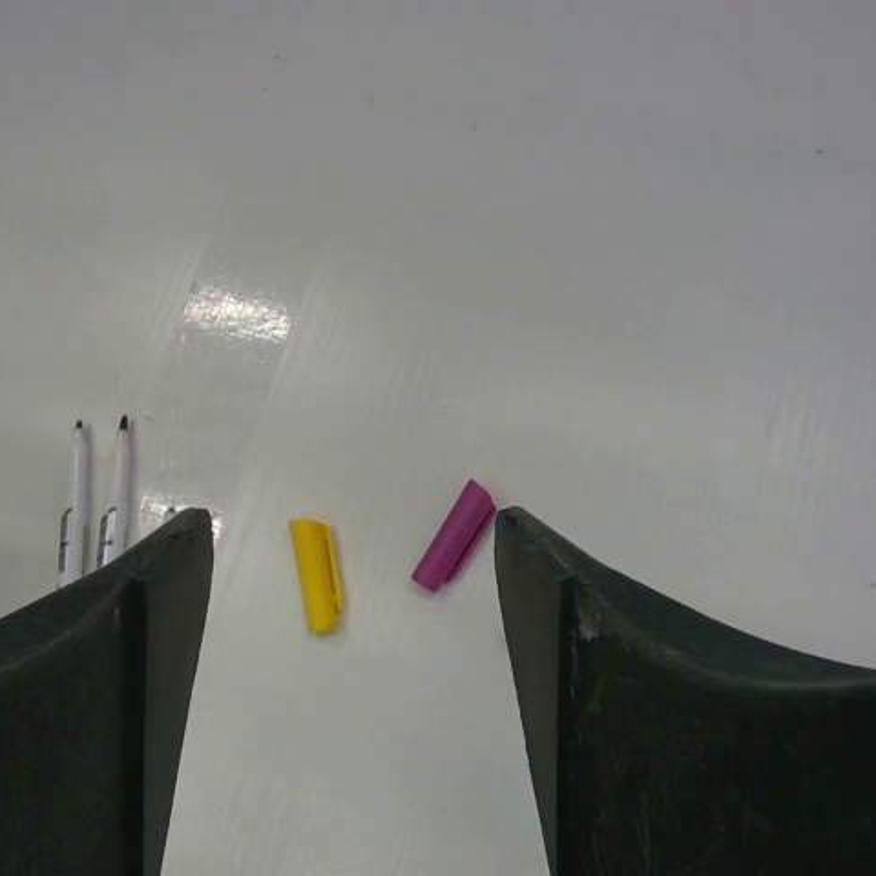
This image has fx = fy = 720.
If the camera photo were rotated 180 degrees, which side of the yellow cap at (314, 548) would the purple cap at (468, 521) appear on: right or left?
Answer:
left
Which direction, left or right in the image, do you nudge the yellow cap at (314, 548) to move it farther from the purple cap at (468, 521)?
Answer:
left
